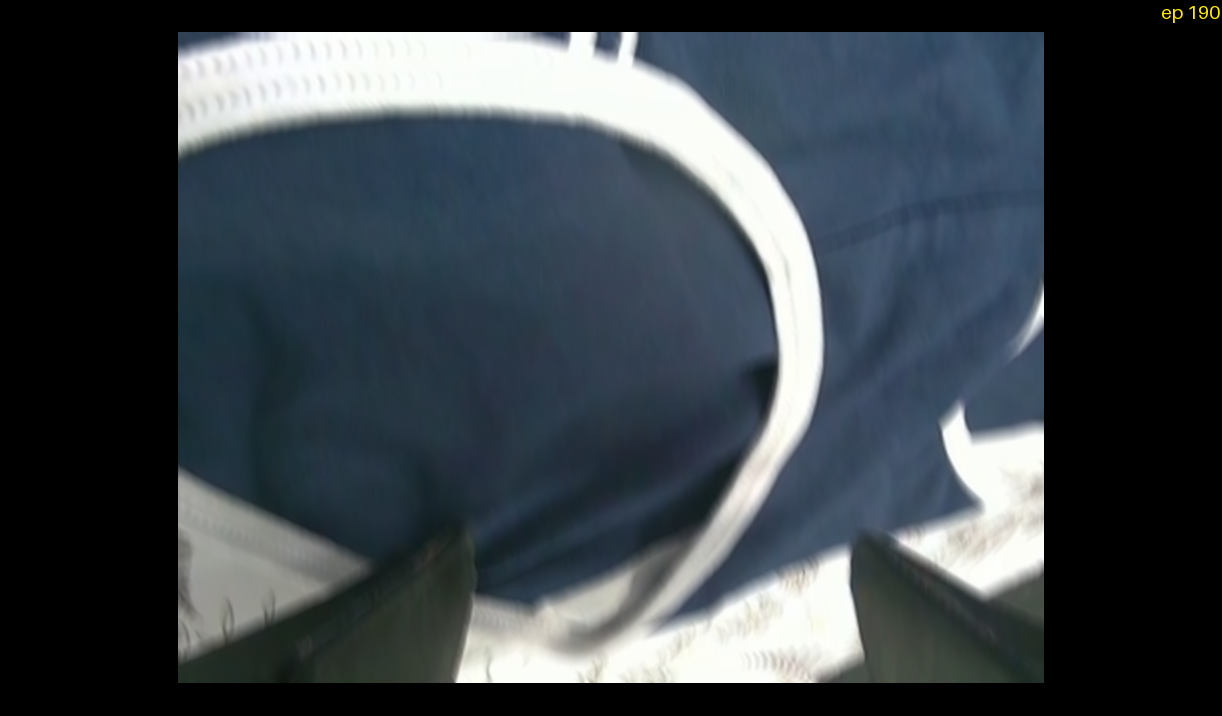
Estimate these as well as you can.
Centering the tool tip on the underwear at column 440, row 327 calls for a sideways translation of 3.2 cm to the left.
